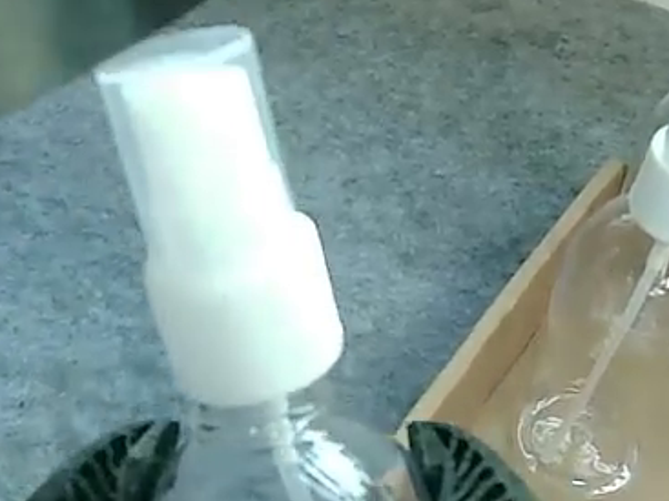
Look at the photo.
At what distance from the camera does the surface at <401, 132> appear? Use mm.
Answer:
357 mm
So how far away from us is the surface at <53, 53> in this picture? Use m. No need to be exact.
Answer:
0.08 m
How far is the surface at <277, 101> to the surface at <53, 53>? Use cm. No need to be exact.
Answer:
29 cm
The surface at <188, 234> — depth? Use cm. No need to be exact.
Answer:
9 cm
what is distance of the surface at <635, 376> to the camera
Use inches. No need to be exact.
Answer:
8 in
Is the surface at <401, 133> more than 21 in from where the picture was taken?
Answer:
no
